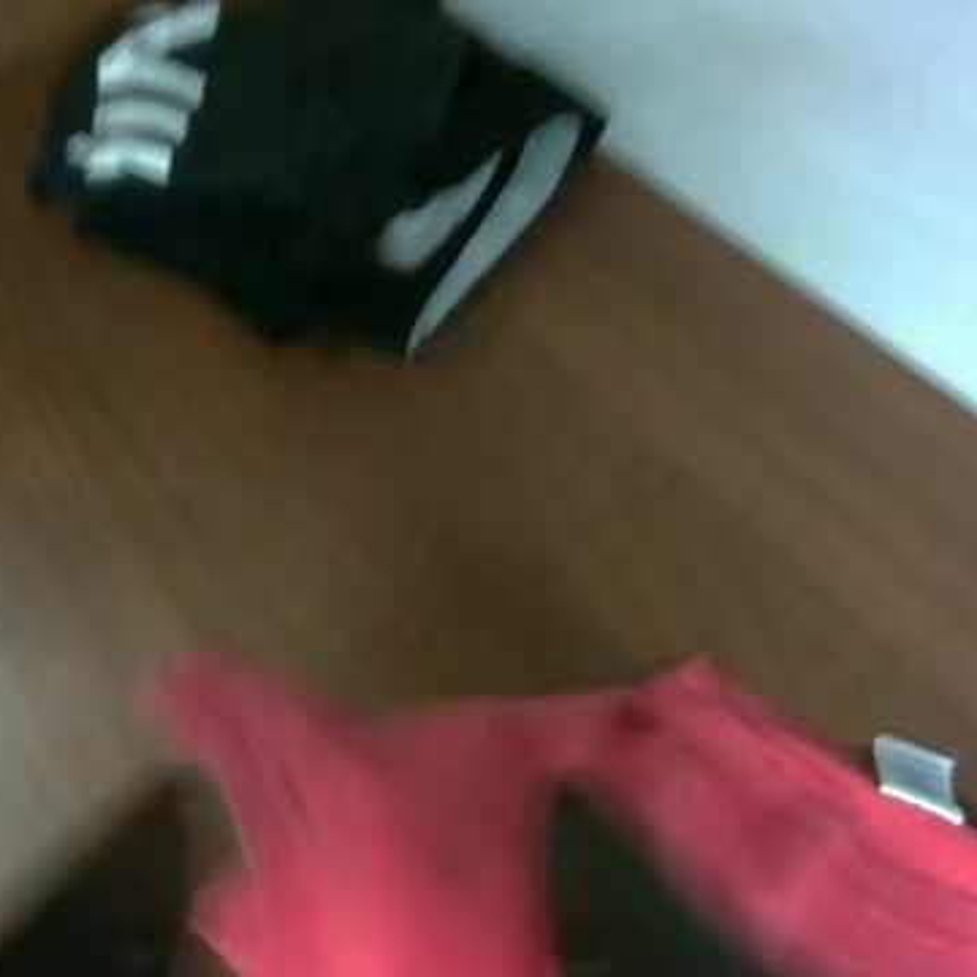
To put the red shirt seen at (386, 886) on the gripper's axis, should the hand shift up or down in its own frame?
Down.

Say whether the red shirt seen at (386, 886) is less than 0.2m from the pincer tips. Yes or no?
No.

